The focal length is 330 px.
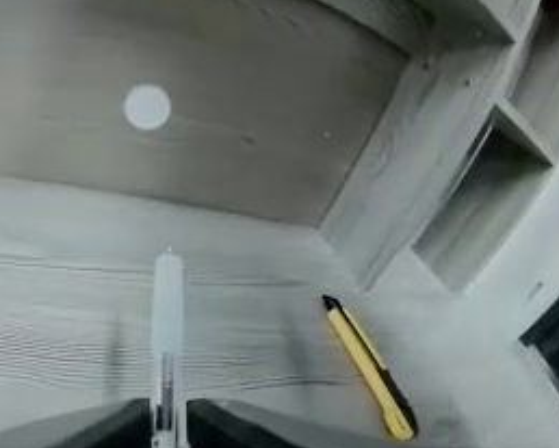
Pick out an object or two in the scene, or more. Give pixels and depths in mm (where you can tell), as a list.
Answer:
- yellow knife (373, 369): 303 mm
- slim clear pen (165, 323)

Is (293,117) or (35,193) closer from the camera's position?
(35,193)

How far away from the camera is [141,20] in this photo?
0.274m

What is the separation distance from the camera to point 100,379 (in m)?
0.180

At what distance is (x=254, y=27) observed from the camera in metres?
0.326

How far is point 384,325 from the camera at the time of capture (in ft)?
1.316

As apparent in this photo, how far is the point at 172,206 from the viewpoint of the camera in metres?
0.398

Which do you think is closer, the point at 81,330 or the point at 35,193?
the point at 81,330

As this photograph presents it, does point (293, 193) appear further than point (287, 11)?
Yes

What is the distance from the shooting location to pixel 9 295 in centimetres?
18.6

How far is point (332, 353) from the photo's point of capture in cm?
31.5

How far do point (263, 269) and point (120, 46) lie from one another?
28.5 centimetres

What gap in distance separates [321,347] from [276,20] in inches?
13.29

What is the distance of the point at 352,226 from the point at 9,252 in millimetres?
423

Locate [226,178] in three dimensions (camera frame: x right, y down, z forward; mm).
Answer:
(-67, -60, 423)

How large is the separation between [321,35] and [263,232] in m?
0.253

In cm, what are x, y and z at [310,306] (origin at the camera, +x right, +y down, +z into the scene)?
(3.6, 8.9, 36.3)

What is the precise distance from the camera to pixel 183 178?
1.301ft
